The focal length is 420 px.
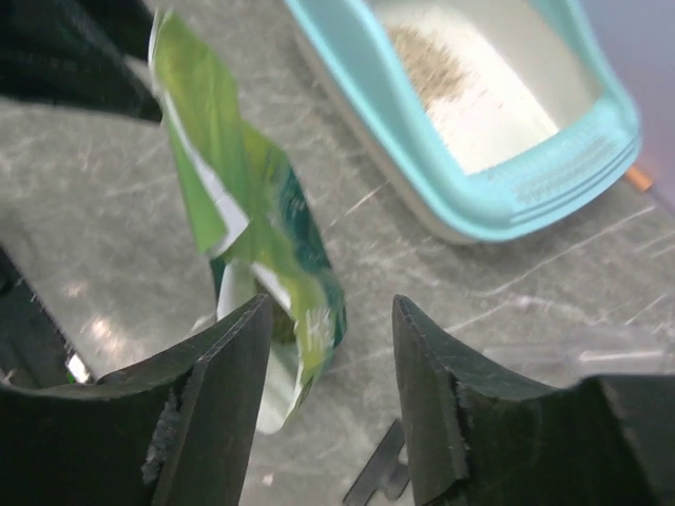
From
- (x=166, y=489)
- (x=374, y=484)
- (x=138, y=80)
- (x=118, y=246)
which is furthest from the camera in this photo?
(x=118, y=246)

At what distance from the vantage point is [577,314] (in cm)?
52.9

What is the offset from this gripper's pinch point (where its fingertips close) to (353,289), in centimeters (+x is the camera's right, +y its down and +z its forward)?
(1.6, 2.8, 34.9)

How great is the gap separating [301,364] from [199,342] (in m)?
0.171

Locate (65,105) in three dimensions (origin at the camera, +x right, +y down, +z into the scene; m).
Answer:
(-0.151, -0.078, 0.221)

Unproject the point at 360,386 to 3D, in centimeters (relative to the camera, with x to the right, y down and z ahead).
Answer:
(1.7, 15.1, 46.1)

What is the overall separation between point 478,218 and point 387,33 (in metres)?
0.371

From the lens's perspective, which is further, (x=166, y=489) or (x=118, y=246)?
(x=118, y=246)

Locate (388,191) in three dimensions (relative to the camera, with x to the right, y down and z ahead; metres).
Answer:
(0.057, -0.079, 0.550)

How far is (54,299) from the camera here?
446 mm

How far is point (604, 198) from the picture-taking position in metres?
0.598

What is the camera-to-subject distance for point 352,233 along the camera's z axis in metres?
0.522

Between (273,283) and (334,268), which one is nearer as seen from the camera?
(273,283)

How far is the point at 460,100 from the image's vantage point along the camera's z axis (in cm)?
61.5

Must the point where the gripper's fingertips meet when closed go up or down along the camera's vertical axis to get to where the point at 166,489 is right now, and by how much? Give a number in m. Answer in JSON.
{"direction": "down", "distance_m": 0.022}

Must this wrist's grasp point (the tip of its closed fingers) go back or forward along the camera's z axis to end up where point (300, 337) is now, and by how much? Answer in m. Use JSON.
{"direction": "forward", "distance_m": 0.113}

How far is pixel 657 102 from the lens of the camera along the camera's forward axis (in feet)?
1.786

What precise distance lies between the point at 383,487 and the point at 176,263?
0.333 m

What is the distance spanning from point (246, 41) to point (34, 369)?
1.624 feet

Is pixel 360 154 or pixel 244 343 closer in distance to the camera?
pixel 244 343

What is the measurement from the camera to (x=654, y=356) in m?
0.525

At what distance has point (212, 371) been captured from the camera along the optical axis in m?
0.084

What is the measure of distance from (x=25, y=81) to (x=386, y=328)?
0.392 meters

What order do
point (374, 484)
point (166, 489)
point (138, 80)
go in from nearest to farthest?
1. point (166, 489)
2. point (138, 80)
3. point (374, 484)

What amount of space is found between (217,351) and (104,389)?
0.029 m

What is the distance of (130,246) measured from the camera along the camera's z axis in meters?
0.477

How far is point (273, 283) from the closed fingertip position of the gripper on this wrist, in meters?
0.121
